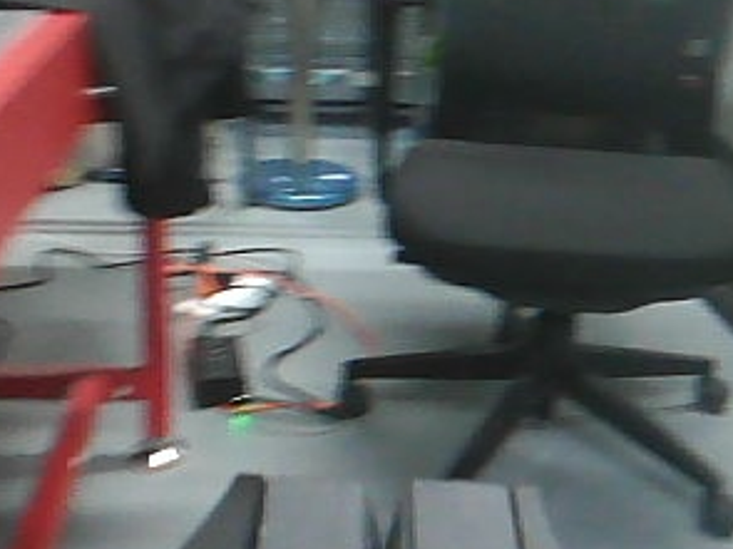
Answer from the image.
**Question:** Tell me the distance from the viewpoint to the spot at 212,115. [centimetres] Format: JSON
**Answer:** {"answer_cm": 126.2}

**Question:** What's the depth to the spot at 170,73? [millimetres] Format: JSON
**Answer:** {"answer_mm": 1152}

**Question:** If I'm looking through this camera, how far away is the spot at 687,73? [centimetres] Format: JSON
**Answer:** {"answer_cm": 183.0}

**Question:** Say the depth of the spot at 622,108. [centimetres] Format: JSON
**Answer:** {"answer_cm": 185.4}

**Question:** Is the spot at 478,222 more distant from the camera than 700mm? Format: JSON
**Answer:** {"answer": true}

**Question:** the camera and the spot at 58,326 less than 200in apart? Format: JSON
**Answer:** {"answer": true}

